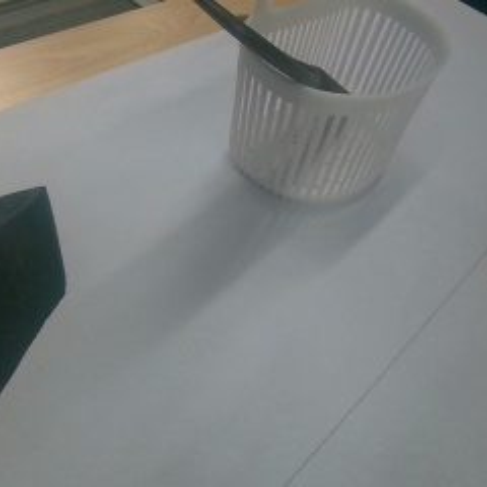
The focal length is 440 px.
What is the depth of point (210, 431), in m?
0.207
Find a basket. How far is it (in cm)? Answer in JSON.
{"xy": [315, 136], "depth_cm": 24.2}
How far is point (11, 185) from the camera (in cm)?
27.1
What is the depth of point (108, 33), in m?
0.415
